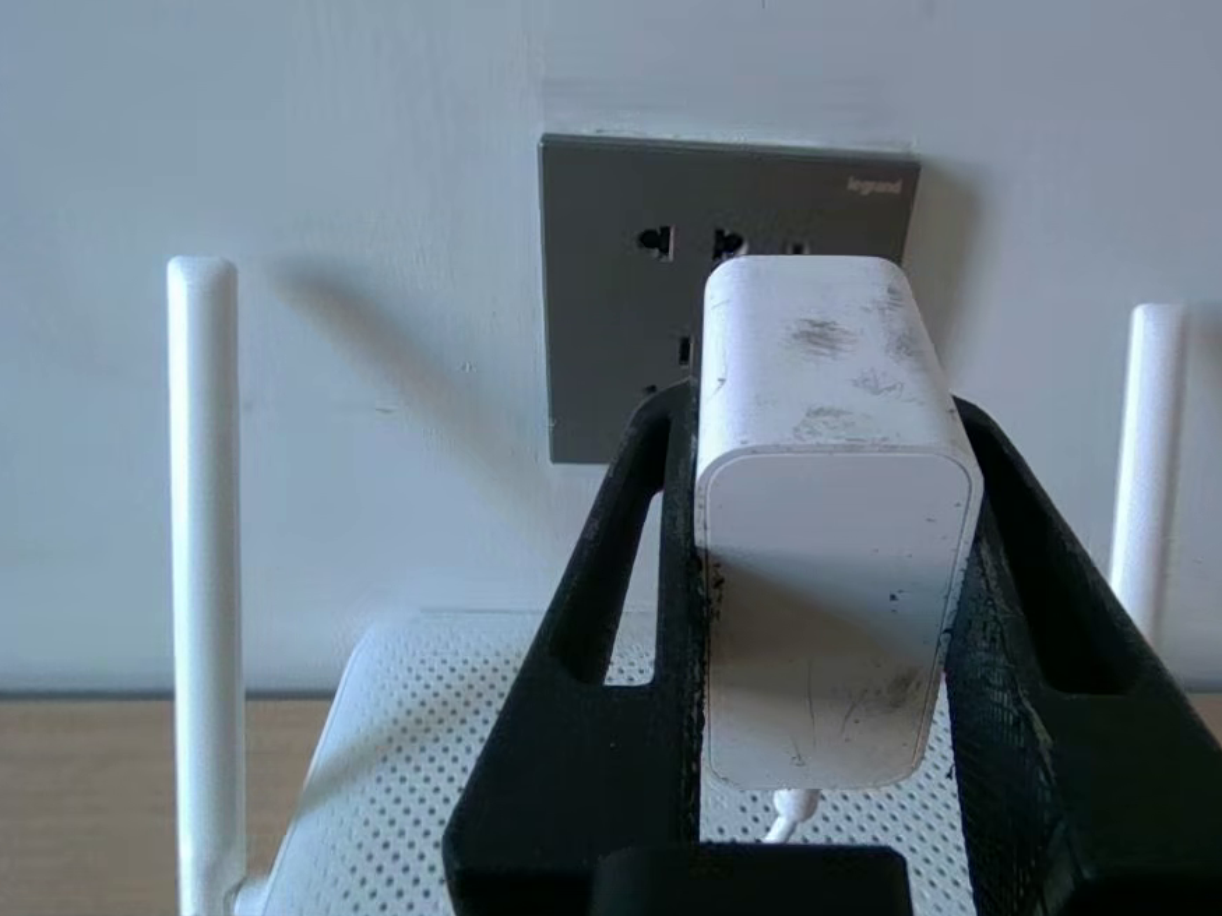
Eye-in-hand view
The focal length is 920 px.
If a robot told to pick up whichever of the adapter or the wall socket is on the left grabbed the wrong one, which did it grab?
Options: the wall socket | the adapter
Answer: the adapter
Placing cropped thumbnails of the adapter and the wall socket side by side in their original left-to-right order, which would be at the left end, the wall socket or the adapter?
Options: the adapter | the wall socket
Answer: the wall socket
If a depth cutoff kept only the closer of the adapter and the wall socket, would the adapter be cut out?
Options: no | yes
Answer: no
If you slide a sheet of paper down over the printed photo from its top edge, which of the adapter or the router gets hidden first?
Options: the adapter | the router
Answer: the adapter
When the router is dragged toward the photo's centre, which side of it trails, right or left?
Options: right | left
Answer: left
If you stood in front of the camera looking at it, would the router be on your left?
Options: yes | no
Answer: no
